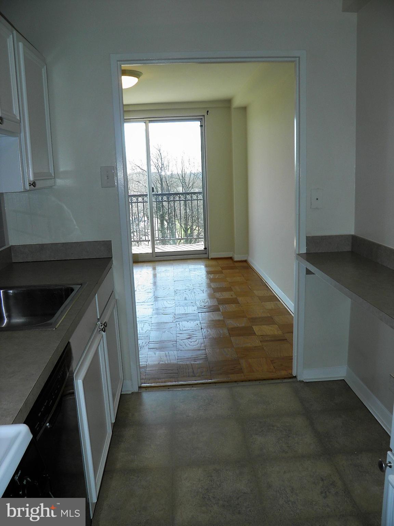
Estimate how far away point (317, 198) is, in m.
2.574
